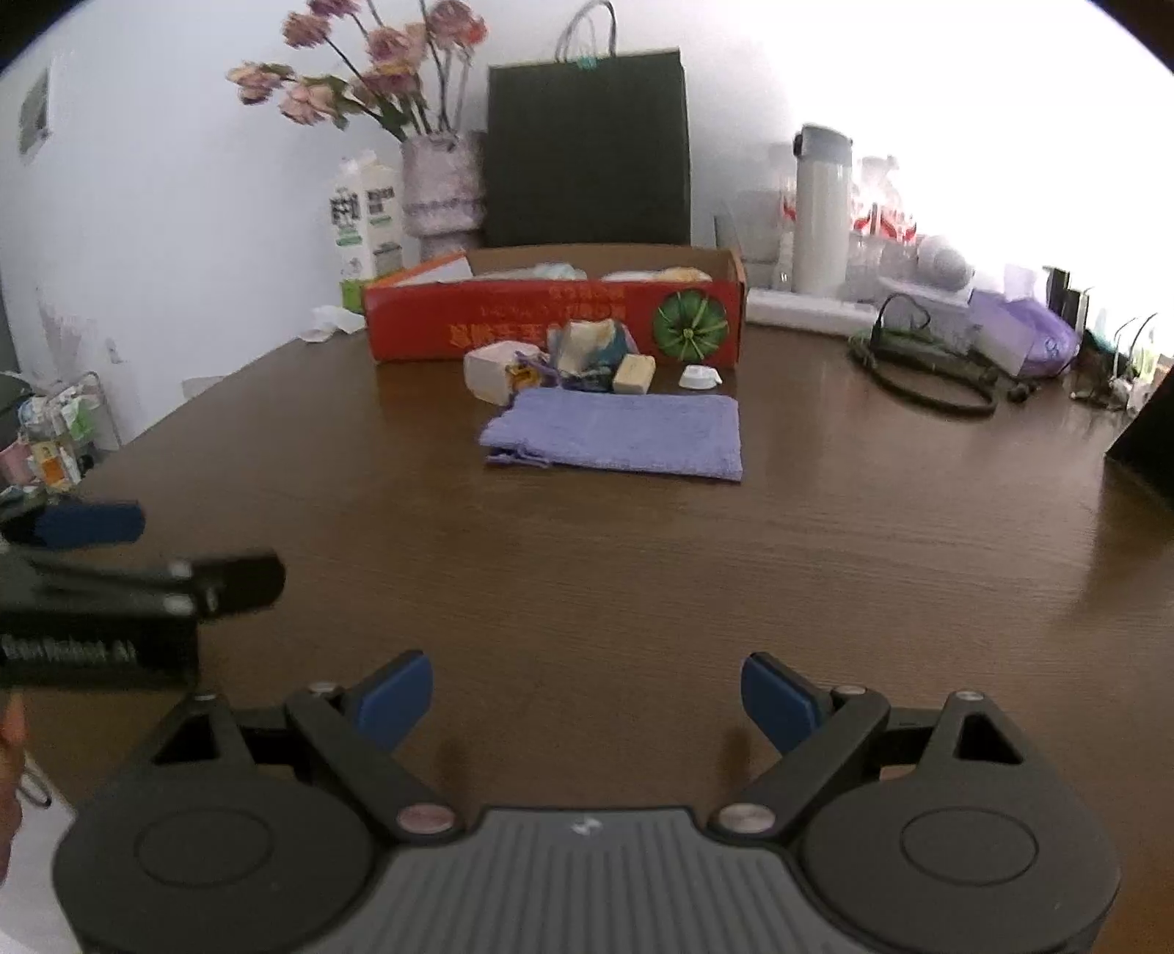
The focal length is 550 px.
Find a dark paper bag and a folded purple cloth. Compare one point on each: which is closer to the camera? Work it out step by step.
Dark paper bag: at (588, 147), depth: about 53.9 cm
Folded purple cloth: at (624, 437), depth: about 30.8 cm
Comparison: 30.8 < 53.9
Answer: folded purple cloth
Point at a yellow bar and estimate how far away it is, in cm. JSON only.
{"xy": [633, 375], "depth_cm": 36.1}
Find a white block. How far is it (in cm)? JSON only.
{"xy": [490, 373], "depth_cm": 35.4}
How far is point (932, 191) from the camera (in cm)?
52.6
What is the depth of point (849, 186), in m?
0.47
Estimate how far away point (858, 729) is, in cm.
7.4
